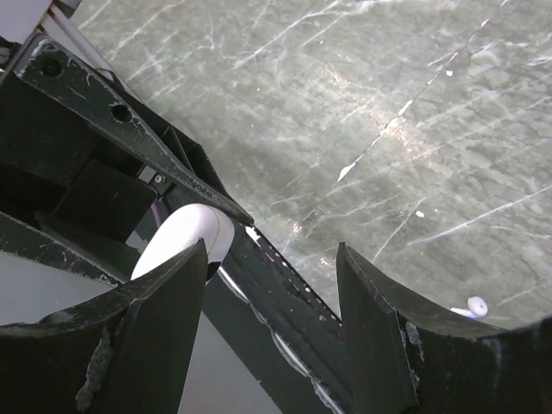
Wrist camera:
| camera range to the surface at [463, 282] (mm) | 335 |
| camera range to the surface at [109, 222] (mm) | 221 |
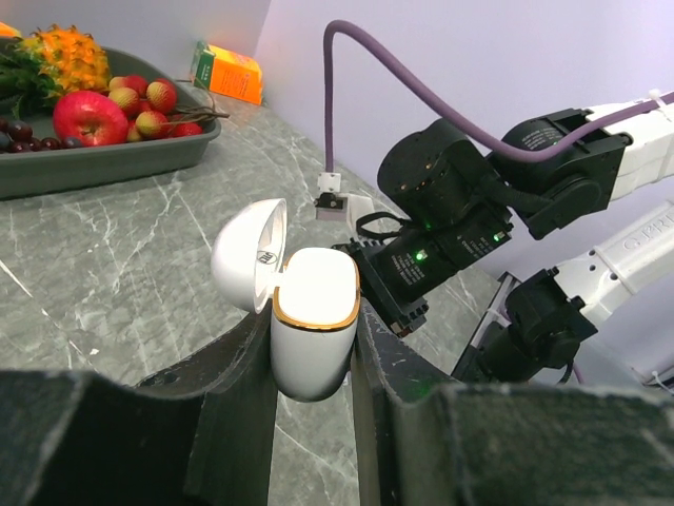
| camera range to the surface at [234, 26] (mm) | 839 |
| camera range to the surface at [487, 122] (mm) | 708 |
